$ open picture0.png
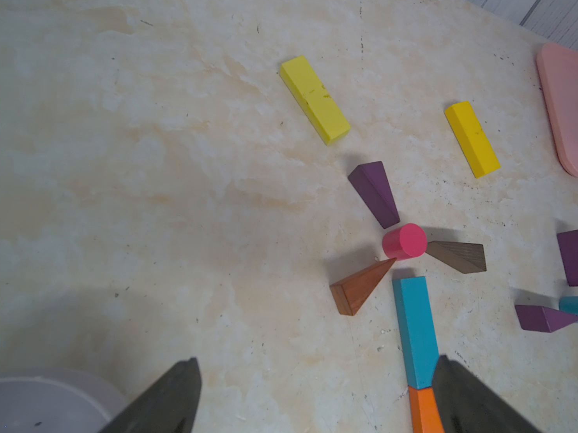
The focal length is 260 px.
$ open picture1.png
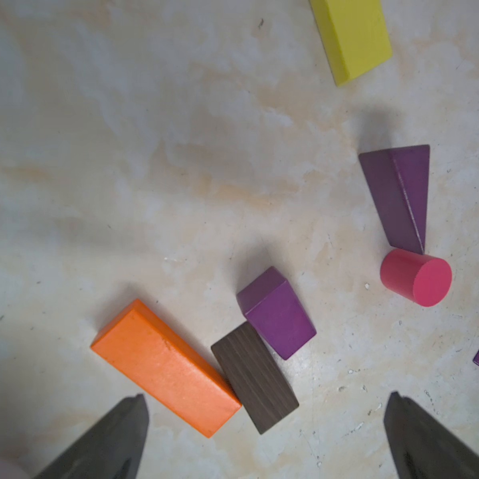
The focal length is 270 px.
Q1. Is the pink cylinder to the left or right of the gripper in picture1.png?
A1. right

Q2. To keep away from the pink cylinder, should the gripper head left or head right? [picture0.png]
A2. left

